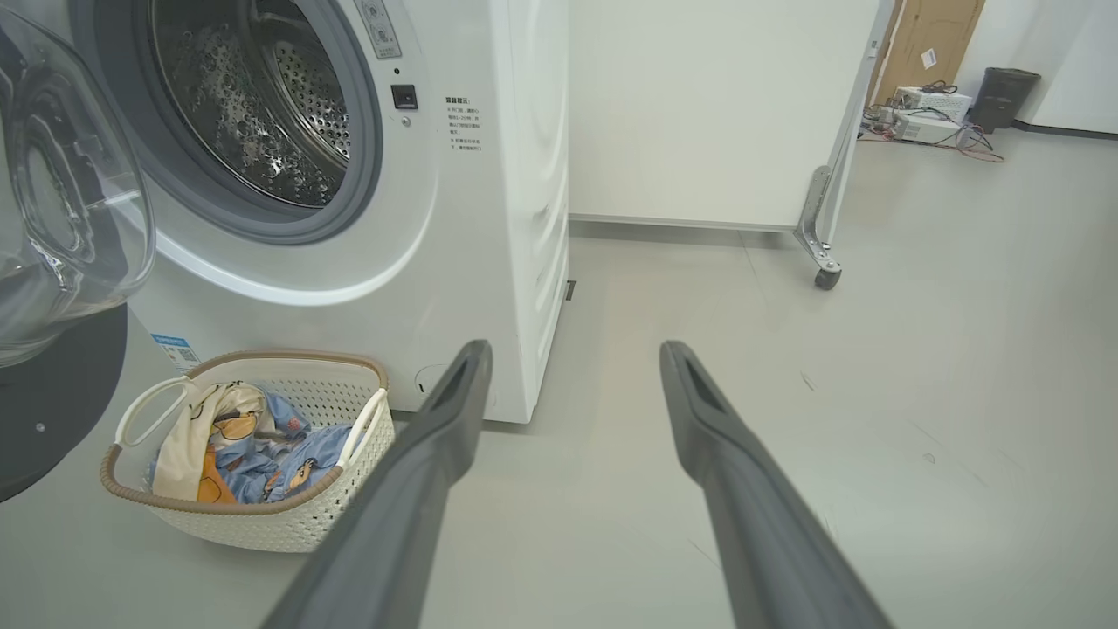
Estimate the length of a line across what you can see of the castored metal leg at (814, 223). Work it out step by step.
True size ≈ 24.6 cm
Endpoints: (811, 182), (821, 287)
Size in pixels = √((821 - 811)² + (287 - 182)²) = 105 px
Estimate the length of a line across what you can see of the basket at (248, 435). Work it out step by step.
True size ≈ 24.8 cm
Endpoints: (237, 546), (258, 352)
Size in pixels = √((258 - 237)² + (546 - 352)²) = 195 px
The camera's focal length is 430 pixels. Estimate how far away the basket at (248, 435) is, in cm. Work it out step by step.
Depth = focal length · true size / size in pixels = 430 · 24.8 / 195 = 54.7 cm
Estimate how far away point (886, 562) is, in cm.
48.4
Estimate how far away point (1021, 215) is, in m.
1.250
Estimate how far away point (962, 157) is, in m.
1.696
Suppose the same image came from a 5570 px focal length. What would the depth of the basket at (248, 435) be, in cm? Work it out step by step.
Depth = focal length · true size / size in pixels = 5570 · 24.8 / 195 = 708.4 cm
